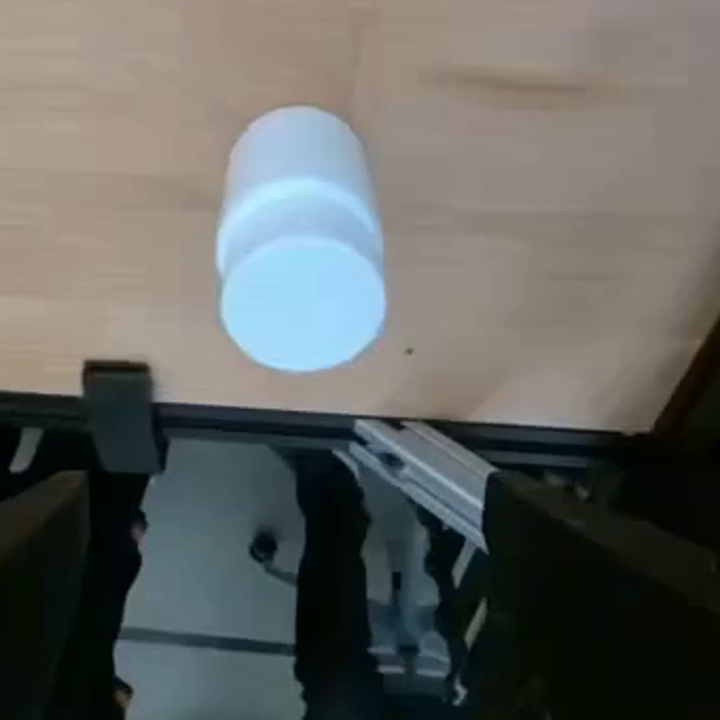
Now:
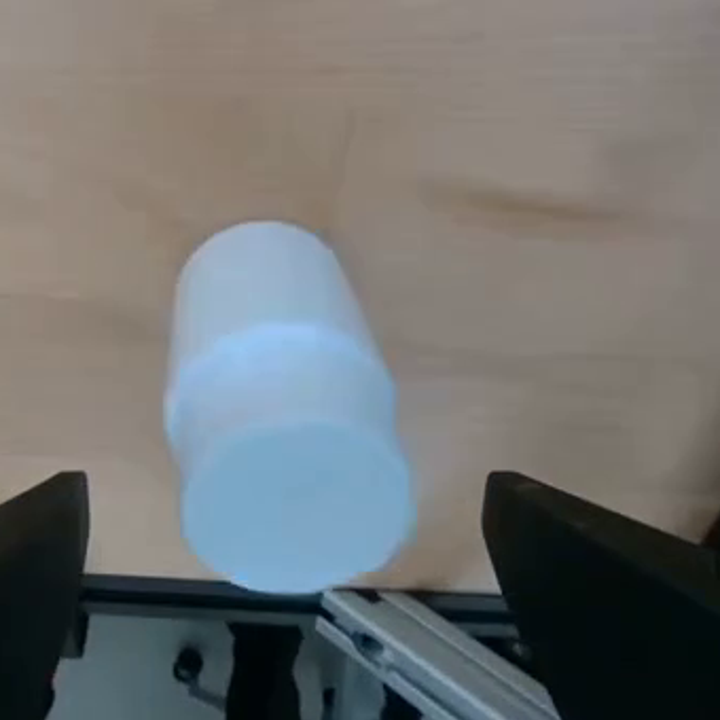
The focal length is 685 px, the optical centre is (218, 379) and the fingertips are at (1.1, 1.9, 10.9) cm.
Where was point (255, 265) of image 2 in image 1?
[284, 139]
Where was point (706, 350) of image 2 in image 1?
[682, 204]
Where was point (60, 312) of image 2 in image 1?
[144, 187]
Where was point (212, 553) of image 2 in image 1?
[251, 342]
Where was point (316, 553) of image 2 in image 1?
[314, 335]
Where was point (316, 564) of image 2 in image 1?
[315, 344]
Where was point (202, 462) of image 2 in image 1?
[237, 271]
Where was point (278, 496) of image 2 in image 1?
[293, 298]
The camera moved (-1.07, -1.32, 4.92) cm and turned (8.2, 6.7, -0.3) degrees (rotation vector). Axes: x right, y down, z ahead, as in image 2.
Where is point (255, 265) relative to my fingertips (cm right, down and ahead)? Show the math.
Same point in image 1: (284, 139)
Lens distortion: small
Without the rotation = (284, 139) rotated by (-8.2, -6.7, 0.3) degrees = (204, 246)
Parallax in x = 204 − 255 = -51 px
Pixels from centre = 204 − 218 = -14 px
Depth = (focal length × move right − pixels from centre × move ahead) ÷ parallax = (685 × (-1.07) − (-14) × 4.92) ÷ (-51) = (-732.95 − (-68.88)) ÷ (-51) = -664.07 ÷ (-51) = 13.0 cm
Right of the camera = (x − centre x) × depth ÷ focal length = (255 − 218) × 13.0 ÷ 685 = 0.7 cm
Down from the camera = (y − centre y) × depth ÷ focal length = (265 − 379) × 13.0 ÷ 685 = -2.2 cm
From the fingertips = (right, down, depth) − fingertips = (0.7, -2.2, 13.0) − (1.1, 1.9, 10.9) = (-0.4, -4.1, 2.1) cm
Would closing now pinch that exact spot? no
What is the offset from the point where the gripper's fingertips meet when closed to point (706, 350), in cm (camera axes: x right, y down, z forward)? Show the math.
Same point in image 1: (682, 204)
Lens distortion: small
Without the rotation = (682, 204) rotated by (-8.2, -6.7, 0.3) degrees = (564, 316)
Parallax in x = 564 − 706 = -142 px
Pixels from centre = 564 − 218 = 346 px
Depth = (focal length × move right − pixels from centre × move ahead) ÷ parallax = (685 × (-1.07) − 346 × 4.92) ÷ (-142) = (-732.95 − 1702.32) ÷ (-142) = -2435.27 ÷ (-142) = 17.1 cm
Right of the camera = (x − centre x) × depth ÷ focal length = (706 − 218) × 17.1 ÷ 685 = 12.2 cm
Down from the camera = (y − centre y) × depth ÷ focal length = (350 − 379) × 17.1 ÷ 685 = -0.7 cm
From the fingertips = (right, down, depth) − fingertips = (12.2, -0.7, 17.1) − (1.1, 1.9, 10.9) = (11.1, -2.6, 6.2) cm
Would closing now pinch that exact spot? no
